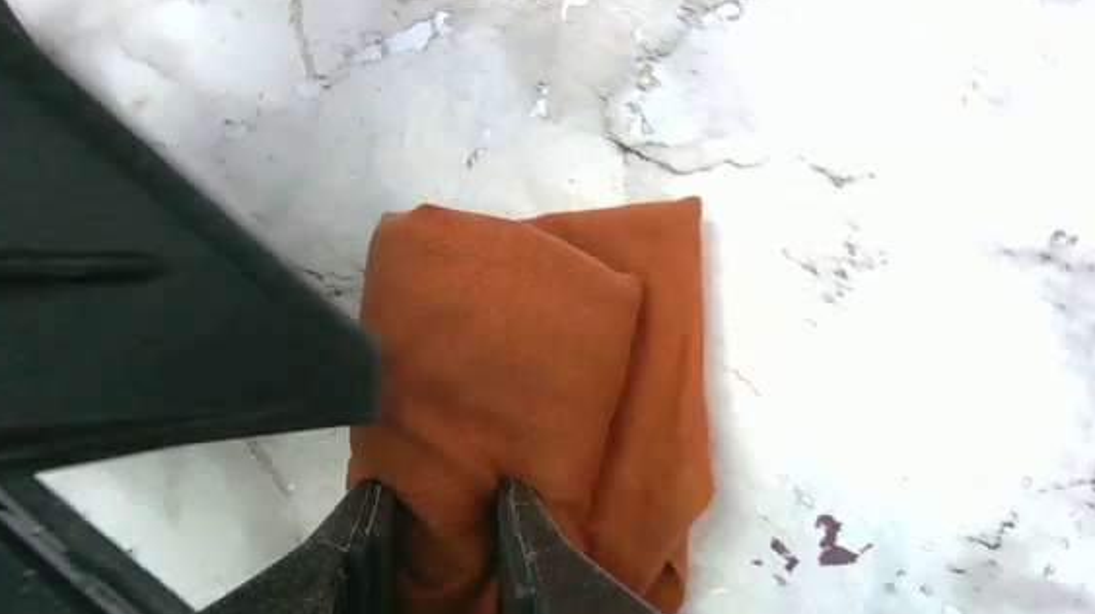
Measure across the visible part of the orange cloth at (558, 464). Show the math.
Actual size ~ 6.8 cm
Edges: (348, 473), (708, 458)
Apparent size = sqrt((708 - 348)**2 + (473 - 458)**2) = 360 px
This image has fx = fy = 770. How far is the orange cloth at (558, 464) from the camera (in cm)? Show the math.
Distance = focal length * actual size / apparent size = 770 * 6.8 / 360 = 14.5 cm
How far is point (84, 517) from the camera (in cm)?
21.2
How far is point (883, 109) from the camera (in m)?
0.148
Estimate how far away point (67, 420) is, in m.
0.095
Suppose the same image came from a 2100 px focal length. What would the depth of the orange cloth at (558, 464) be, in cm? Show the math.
Distance = focal length * actual size / apparent size = 2100 * 6.8 / 360 = 39.7 cm
